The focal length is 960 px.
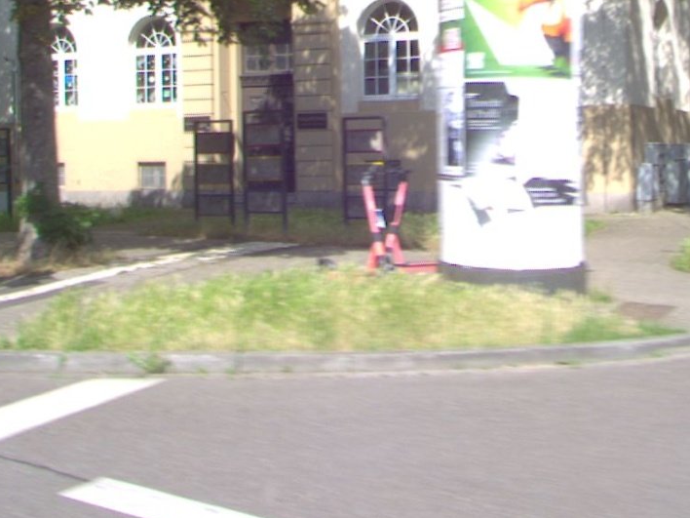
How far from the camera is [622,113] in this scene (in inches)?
791

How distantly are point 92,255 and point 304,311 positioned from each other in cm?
550

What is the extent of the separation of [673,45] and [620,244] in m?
10.3

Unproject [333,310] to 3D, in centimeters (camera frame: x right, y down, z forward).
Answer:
(-7, 37, 734)

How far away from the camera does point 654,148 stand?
2090cm

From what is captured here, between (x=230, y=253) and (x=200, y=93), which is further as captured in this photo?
(x=200, y=93)

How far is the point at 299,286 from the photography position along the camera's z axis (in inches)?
320

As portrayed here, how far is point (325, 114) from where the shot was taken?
22.8m

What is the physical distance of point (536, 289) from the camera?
24.8ft

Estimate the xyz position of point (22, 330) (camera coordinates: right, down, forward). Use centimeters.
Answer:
(-239, 49, 744)

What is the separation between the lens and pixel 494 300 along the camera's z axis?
7.64 metres

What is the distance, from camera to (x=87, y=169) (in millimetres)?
26382

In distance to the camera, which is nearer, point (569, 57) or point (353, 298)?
point (353, 298)

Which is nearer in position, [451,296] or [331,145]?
[451,296]

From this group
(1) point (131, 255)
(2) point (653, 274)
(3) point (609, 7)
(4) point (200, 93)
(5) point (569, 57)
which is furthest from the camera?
(4) point (200, 93)

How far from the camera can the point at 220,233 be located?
1550 cm

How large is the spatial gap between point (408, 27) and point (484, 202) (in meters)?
18.0

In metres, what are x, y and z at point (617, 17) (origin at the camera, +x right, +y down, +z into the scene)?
(5.89, -5.00, 19.93)

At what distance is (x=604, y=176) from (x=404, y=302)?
14.1m

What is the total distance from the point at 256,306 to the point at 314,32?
53.0 ft

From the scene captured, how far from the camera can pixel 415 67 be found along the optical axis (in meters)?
26.2

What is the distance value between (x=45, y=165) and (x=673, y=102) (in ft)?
55.7

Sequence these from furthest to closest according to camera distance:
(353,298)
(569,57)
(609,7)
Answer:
(609,7) > (569,57) > (353,298)
